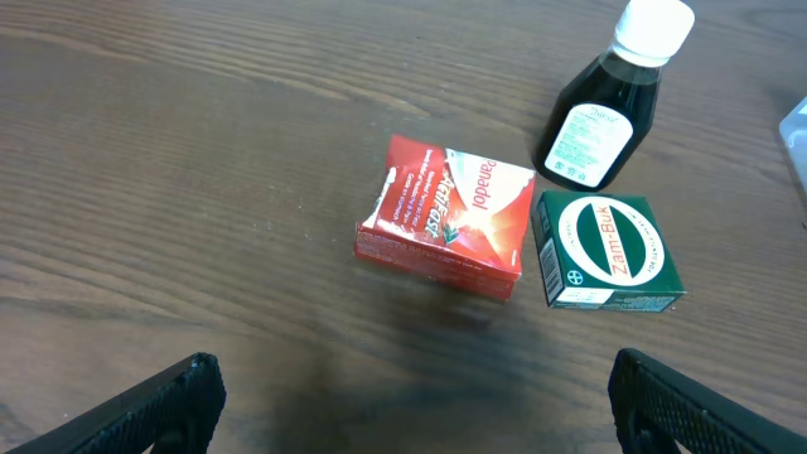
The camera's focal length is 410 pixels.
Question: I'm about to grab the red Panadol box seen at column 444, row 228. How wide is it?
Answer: Approx. 3 in.

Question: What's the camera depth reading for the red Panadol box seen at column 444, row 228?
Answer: Approx. 8 in.

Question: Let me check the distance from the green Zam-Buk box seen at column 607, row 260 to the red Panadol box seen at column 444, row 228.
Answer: Approx. 3 in.

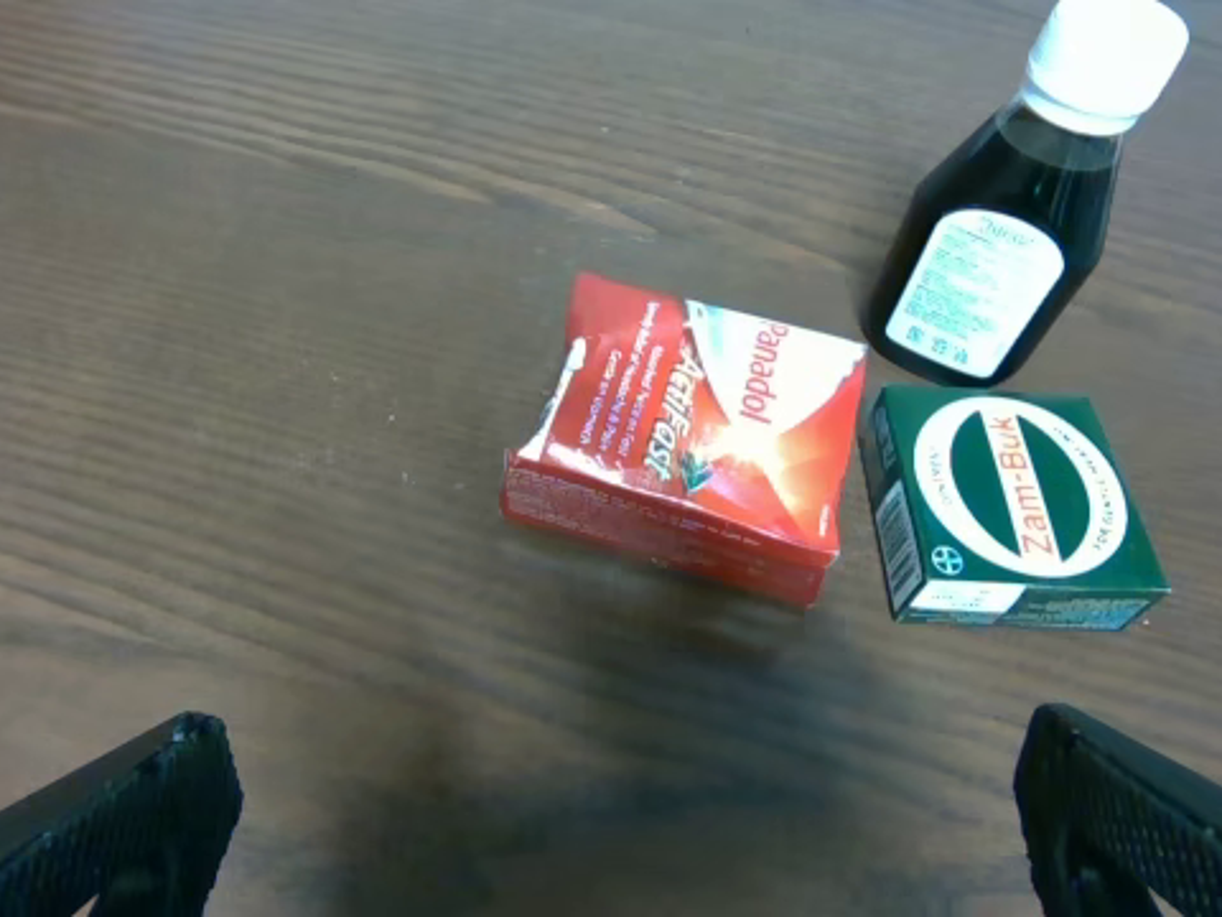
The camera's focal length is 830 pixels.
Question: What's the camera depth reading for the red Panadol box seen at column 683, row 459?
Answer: Approx. 8 in.

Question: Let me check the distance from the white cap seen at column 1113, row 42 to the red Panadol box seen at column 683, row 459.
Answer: Approx. 5 in.

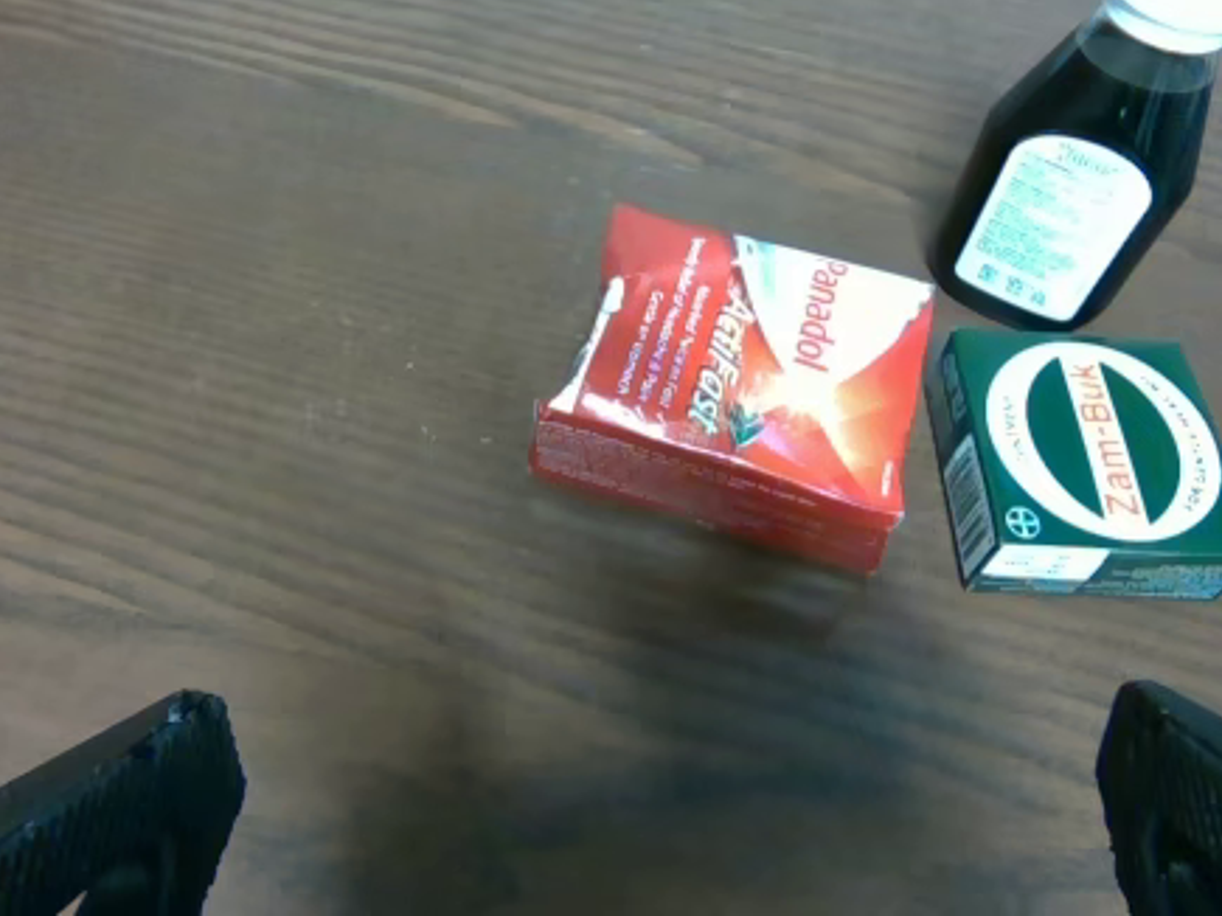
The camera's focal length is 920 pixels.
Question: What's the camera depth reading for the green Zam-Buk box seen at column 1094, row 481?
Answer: Approx. 8 in.

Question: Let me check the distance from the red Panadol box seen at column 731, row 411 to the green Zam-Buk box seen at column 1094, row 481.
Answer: Approx. 3 in.

